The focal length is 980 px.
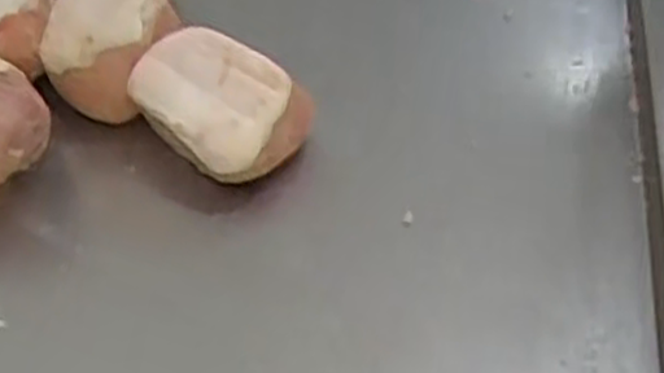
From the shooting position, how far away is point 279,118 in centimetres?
80.3

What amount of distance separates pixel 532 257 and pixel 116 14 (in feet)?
1.36

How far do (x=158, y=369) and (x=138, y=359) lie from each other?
0.02 meters

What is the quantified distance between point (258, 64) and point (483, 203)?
21.6 cm

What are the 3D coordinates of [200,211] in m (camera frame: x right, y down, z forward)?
(-0.111, 0.021, 0.823)

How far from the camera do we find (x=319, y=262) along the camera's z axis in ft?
2.44

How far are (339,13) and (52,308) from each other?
507 millimetres

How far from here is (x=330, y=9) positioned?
109.4 cm

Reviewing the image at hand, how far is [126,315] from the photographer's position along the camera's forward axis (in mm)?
749

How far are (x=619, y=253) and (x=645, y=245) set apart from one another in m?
0.02

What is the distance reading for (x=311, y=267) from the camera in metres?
0.74

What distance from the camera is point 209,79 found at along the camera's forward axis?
2.687 ft

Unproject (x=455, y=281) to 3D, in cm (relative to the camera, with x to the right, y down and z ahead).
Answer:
(8.8, 6.8, 71.2)

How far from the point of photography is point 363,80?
3.764 ft

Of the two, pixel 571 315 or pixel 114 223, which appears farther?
pixel 114 223

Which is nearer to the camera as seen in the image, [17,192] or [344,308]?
[344,308]

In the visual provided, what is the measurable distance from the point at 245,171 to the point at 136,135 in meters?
0.13

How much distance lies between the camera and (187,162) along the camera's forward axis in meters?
0.85

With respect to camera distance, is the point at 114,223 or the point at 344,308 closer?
the point at 344,308

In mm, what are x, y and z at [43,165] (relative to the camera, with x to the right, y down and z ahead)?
(-261, -19, 873)

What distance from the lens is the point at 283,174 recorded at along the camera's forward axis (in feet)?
2.69
